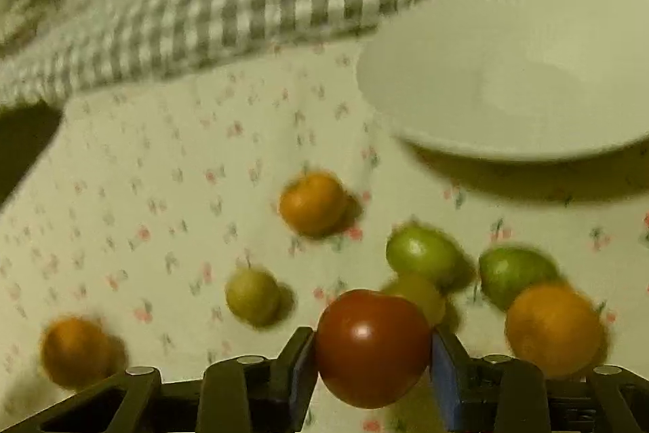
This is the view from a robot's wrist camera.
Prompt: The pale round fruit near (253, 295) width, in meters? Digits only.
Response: 0.027

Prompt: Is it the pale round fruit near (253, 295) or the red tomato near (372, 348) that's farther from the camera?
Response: pale round fruit

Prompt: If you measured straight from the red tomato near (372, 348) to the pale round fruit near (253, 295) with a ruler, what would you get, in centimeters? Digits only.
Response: 11.7

